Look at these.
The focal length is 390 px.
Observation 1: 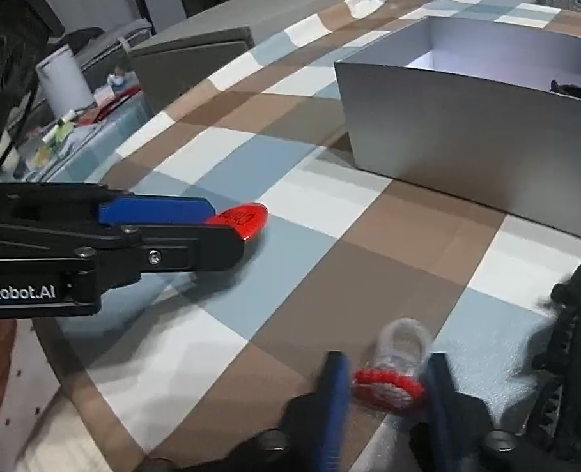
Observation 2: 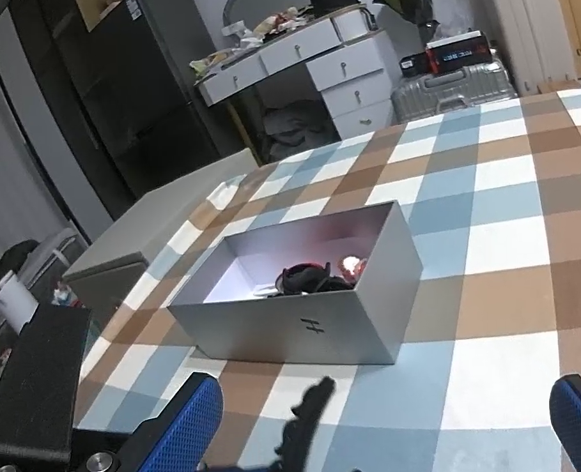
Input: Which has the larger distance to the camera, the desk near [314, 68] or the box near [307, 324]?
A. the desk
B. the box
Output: A. the desk
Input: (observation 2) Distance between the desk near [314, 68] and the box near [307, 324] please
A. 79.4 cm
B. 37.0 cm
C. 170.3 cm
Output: C. 170.3 cm
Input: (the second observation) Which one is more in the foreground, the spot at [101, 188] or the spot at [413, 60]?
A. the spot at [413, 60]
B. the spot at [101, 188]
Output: A. the spot at [413, 60]
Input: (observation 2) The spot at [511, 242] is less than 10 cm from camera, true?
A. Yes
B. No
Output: B. No
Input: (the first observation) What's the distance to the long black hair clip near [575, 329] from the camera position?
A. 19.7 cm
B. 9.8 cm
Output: B. 9.8 cm
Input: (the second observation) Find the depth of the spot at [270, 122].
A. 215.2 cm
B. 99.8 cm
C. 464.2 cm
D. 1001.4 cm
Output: A. 215.2 cm
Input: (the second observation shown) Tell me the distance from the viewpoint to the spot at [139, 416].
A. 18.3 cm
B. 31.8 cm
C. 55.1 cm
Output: B. 31.8 cm
